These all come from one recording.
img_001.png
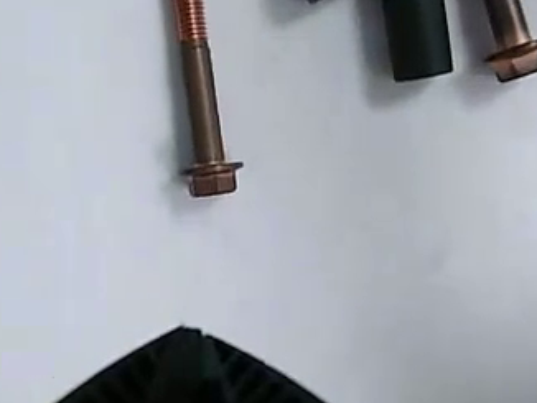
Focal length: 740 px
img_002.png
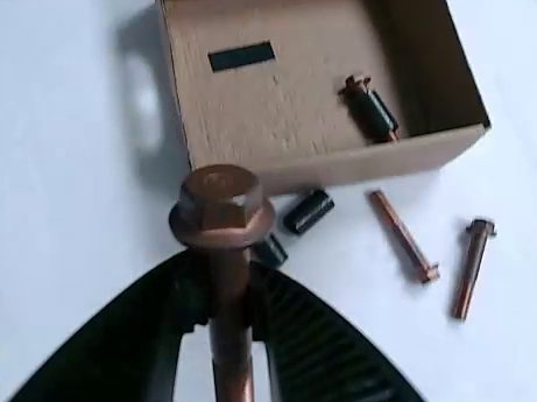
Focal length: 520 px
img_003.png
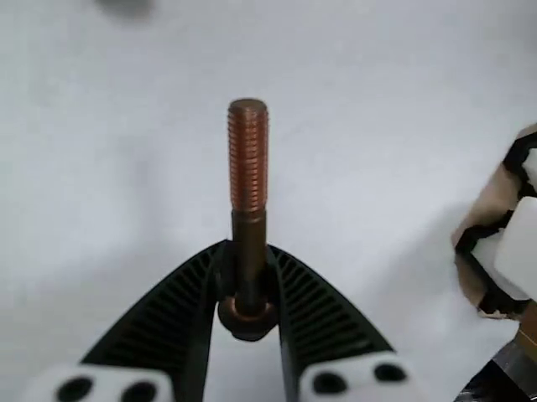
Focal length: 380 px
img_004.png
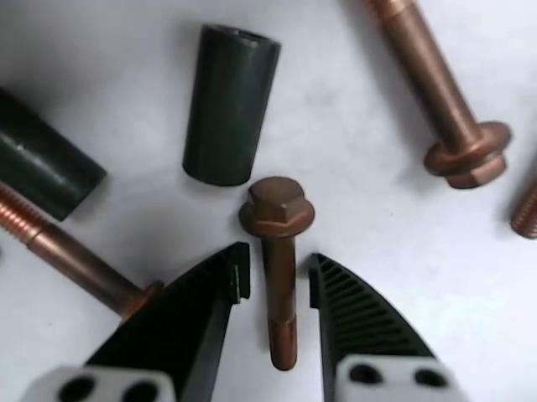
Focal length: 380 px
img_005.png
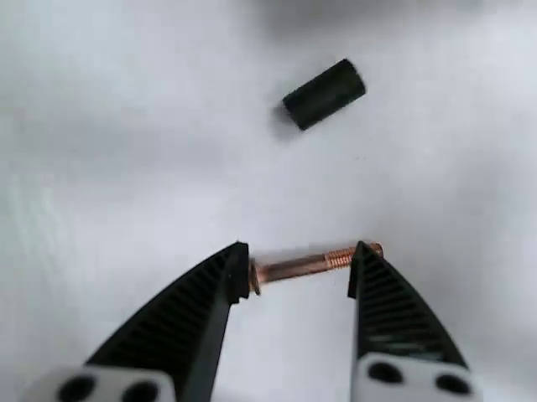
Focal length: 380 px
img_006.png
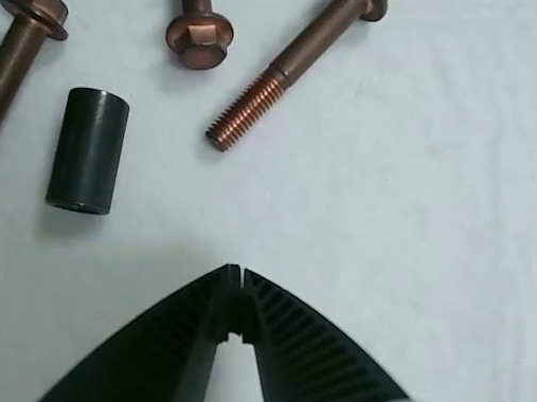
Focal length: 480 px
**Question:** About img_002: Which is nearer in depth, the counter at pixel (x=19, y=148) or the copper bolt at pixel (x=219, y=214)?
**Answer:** That would be the copper bolt.

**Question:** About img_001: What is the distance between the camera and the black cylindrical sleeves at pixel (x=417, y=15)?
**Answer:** It's 22.6 centimetres away.

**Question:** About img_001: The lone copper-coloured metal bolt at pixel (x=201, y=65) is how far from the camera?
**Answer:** It's 23.1 centimetres away.

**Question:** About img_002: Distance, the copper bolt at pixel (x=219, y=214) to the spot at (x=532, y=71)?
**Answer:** I get 39.9 centimetres.

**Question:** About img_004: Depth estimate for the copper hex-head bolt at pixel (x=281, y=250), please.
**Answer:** Its depth is about 11.1 centimetres.

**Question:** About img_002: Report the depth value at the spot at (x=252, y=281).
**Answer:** Around 12.6 centimetres.

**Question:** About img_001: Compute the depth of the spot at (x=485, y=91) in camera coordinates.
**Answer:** Maybe 24.0 centimetres.

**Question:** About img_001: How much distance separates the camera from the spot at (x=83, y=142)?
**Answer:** 23.6 centimetres from the camera.

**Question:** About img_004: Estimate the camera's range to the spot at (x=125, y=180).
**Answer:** Looks like 11.0 centimetres.

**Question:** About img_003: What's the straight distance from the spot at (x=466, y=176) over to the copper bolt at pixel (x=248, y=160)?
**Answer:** Just about 14.2 centimetres.

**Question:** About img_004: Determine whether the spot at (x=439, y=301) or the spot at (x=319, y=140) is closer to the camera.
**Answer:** The spot at (x=319, y=140) is closer to the camera.

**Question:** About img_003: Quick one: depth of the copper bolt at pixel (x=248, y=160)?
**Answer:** Looks like 9.3 centimetres.

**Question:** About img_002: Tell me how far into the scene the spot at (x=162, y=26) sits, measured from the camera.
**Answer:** Close to 35.0 centimetres.

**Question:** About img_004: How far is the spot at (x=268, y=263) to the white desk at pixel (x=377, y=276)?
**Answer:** They're about 3.7 centimetres apart.

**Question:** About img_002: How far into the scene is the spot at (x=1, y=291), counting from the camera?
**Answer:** That's 32.8 centimetres.

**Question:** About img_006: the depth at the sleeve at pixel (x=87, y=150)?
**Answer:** Around 13.2 centimetres.

